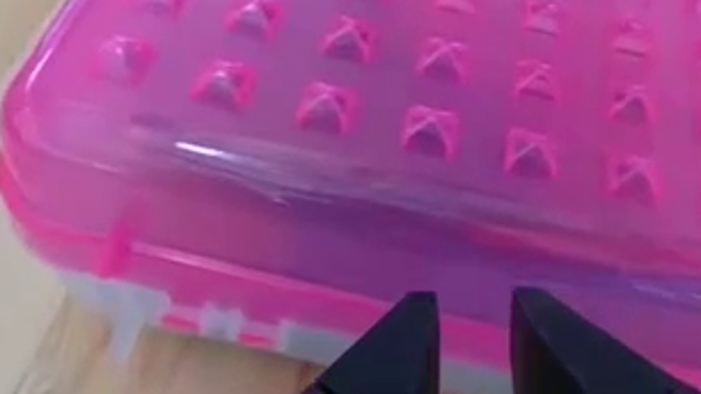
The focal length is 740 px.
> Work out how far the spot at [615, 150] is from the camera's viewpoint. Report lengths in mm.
121 mm
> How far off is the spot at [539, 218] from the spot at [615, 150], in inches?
0.8 in
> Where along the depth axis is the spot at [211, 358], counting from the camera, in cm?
16.0 cm
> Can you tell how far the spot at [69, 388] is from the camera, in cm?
15.3 cm
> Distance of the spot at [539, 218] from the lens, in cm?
11.2 cm
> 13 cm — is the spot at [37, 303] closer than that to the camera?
no
